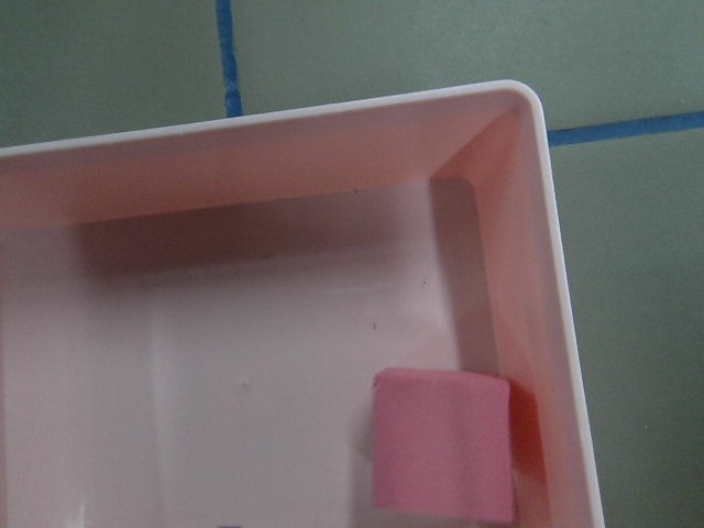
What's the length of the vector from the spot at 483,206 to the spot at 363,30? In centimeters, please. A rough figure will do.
14 centimeters
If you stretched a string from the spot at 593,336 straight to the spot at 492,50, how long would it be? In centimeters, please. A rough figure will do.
19 centimeters
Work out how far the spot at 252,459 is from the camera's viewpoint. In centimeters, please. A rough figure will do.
30 centimeters
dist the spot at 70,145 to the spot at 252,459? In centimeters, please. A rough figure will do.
20 centimeters
